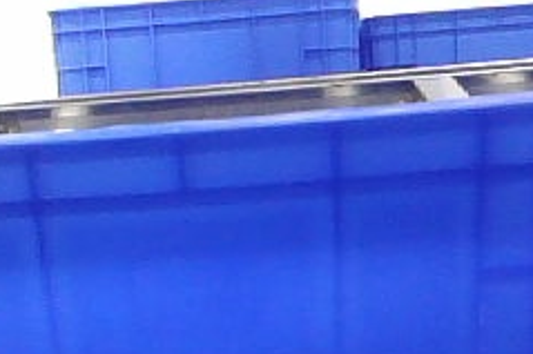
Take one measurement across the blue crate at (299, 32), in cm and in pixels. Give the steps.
True span ≈ 42.5 cm
Opposite edges: (56, 53), (359, 28)
Span in the image = √((359 − 56)² + (53 − 28)²) = 304 px
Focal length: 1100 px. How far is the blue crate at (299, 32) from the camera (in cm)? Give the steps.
Depth = focal length × true span ÷ span in the image = 1100 × 42.5 ÷ 304 = 153.8 cm
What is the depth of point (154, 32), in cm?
154.7
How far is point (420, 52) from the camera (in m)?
1.87
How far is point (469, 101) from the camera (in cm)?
49.2
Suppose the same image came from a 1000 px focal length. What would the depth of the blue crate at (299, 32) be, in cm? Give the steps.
Depth = focal length × true span ÷ span in the image = 1000 × 42.5 ÷ 304 = 139.8 cm
